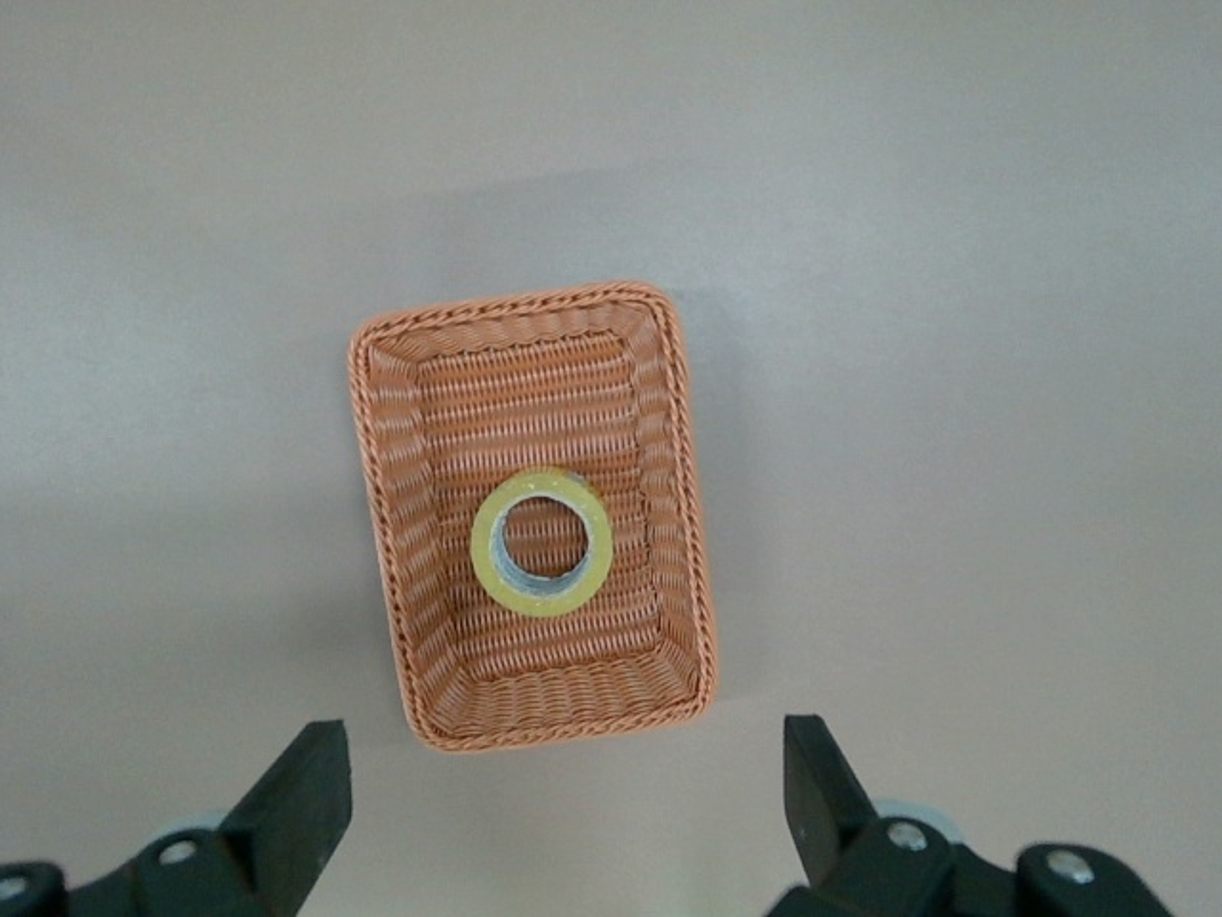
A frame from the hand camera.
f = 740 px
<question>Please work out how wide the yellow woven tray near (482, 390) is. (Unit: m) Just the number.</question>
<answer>0.242</answer>
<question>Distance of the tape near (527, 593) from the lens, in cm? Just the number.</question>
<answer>58.2</answer>
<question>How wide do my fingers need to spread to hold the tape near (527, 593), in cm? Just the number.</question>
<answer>11.0</answer>
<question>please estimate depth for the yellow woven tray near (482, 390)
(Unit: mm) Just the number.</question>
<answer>595</answer>
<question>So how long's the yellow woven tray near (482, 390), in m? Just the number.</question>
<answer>0.341</answer>
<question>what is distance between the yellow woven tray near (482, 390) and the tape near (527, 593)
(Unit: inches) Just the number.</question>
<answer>6.5</answer>
